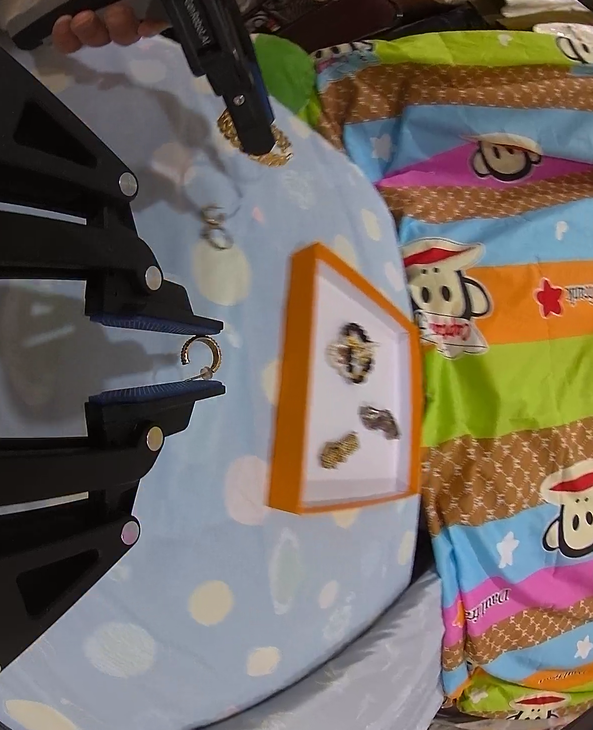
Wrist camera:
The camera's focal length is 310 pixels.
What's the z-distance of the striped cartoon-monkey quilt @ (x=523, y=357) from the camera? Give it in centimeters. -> Estimated at 40.8 centimetres.
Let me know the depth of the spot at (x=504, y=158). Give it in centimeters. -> Its depth is about 44.9 centimetres.
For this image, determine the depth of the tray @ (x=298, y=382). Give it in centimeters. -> Close to 20.8 centimetres.
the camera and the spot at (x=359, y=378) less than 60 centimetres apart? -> yes
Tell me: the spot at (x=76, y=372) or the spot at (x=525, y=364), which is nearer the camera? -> The spot at (x=76, y=372) is closer.
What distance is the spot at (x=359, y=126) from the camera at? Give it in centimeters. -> 49.1 centimetres or so.
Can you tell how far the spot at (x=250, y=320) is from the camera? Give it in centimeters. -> Looks like 21.5 centimetres.
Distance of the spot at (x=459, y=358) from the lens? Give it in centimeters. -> Approximately 45.6 centimetres.
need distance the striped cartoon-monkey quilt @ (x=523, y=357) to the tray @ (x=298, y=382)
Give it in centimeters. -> I'd say 42.2 centimetres.
